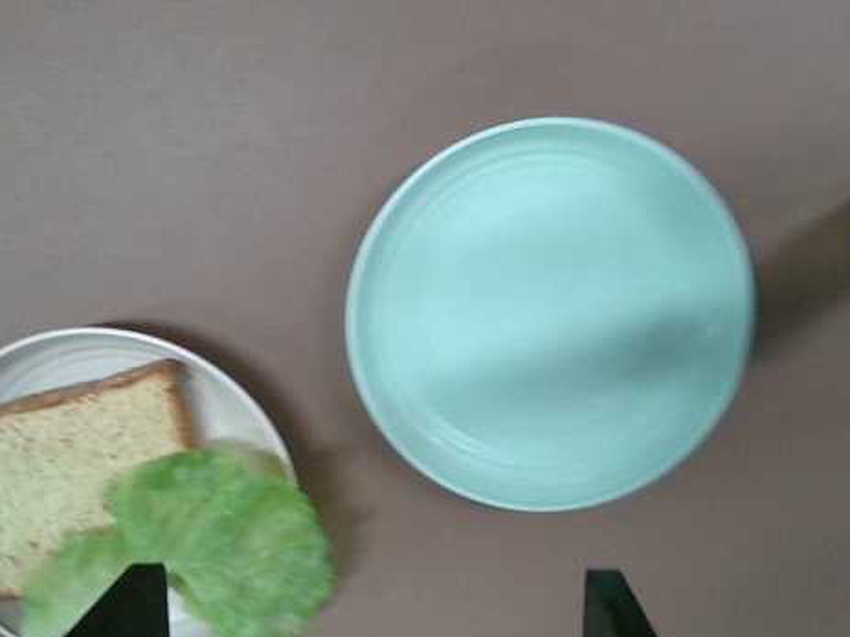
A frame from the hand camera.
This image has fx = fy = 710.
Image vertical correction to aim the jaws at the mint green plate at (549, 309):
up
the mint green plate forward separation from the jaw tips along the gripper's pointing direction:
212 mm
